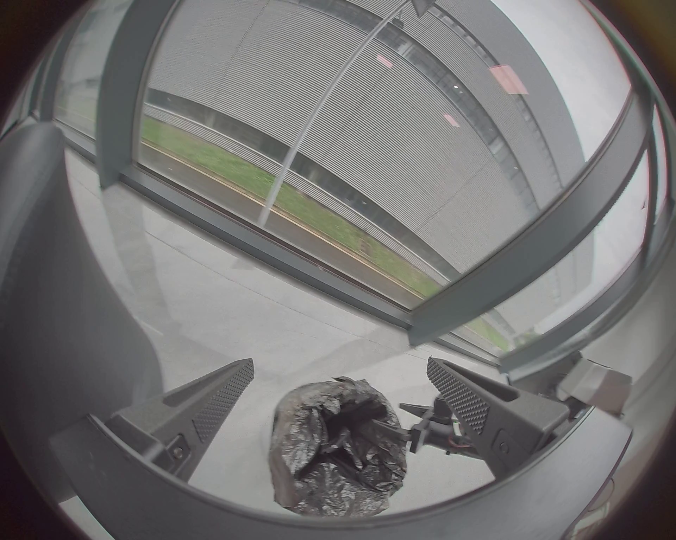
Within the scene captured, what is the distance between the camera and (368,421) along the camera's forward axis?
0.888ft

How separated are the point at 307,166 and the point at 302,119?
0.422 ft

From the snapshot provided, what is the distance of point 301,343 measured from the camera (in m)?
0.514

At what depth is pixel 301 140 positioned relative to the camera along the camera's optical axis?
1.369ft

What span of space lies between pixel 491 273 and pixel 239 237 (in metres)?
0.916

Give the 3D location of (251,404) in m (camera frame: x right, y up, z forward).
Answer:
(-0.202, -0.310, 0.343)

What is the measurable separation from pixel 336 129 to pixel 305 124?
0.264 ft

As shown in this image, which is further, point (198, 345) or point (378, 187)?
point (378, 187)

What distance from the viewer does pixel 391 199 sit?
516 mm

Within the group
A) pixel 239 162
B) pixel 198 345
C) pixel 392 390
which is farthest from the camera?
pixel 392 390

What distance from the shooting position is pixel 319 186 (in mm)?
506

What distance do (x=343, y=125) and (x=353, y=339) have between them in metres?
0.663

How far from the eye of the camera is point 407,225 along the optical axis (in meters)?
0.570

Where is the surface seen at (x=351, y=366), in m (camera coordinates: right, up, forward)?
(0.046, -0.315, 0.561)

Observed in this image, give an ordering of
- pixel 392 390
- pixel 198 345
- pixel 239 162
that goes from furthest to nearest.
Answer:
1. pixel 392 390
2. pixel 239 162
3. pixel 198 345

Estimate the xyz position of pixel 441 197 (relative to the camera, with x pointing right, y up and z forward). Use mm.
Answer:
(316, 226, 489)

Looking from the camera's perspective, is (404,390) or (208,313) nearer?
(208,313)

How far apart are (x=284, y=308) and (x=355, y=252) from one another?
12.45 inches

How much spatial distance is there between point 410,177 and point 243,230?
554 millimetres

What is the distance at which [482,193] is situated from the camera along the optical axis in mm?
456

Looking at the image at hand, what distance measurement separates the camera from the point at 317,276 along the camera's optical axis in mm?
651

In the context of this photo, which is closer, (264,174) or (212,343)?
(212,343)

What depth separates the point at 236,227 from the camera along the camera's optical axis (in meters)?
0.565
